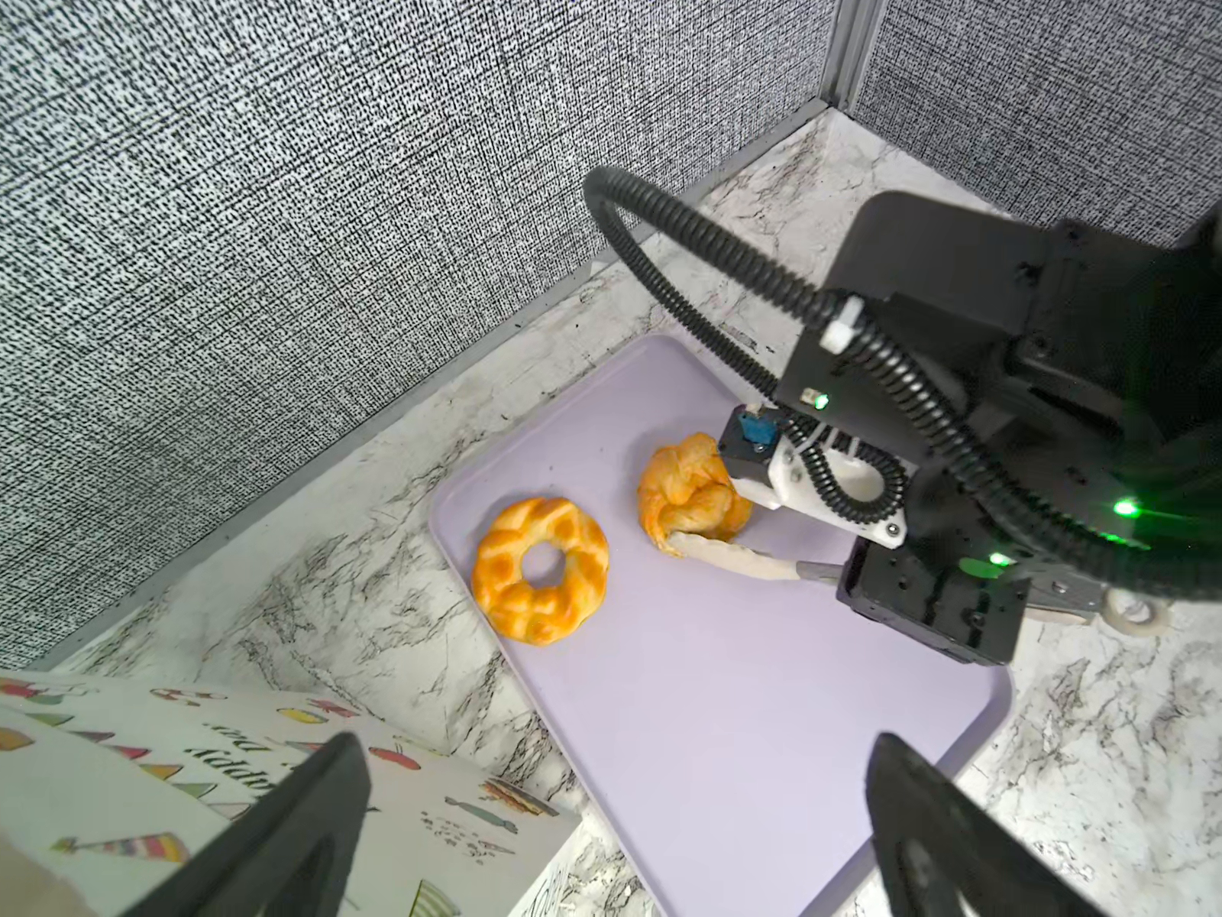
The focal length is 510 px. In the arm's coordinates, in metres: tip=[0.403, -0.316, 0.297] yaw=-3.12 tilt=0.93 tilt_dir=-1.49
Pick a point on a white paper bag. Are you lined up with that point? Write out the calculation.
White paper bag: at (93, 762)
Spot straight below the gripper: (637, 749)
Offset right in the image ≈ -0.161 m
Offset up in the image ≈ 0.000 m
Image right, in the arm's axes = (cos(yaw), sin(yaw)) = (cos(-3.12), sin(-3.12)) = (-1.000, -0.022)
Image up, in the arm's axes = (-sin(yaw), cos(yaw)) = (0.022, -1.000)
Move = offset right × image right + offset up × image up = -0.161 × (-1.000, -0.022) + 0.000 × (0.022, -1.000) = (0.161, 0.004) m
Target = tip + move = (0.403, -0.316) + (0.161, 0.004) = (0.564, -0.312) m
Distance to move = √(0.161² + 0.004²) = 0.161 m
Lined up (within 0.02 m)? 0.161 ≥ 0.02, so no
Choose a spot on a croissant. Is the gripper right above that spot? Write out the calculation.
Croissant: at (686, 491)
Spot straight below the gripper: (637, 749)
Offset right in the image ≈ 0.043 m
Offset up in the image ≈ 0.157 m
Image right, in the arm's axes = (cos(yaw), sin(yaw)) = (cos(-3.12), sin(-3.12)) = (-1.000, -0.022)
Image up, in the arm's axes = (-sin(yaw), cos(yaw)) = (0.022, -1.000)
Move = offset right × image right + offset up × image up = 0.043 × (-1.000, -0.022) + 0.157 × (0.022, -1.000) = (-0.040, -0.158) m
Target = tip + move = (0.403, -0.316) + (-0.040, -0.158) = (0.363, -0.474) m
Distance to move = √((-0.040)² + (-0.158)²) = 0.163 m
Lined up (within 0.02 m)? 0.163 ≥ 0.02, so no
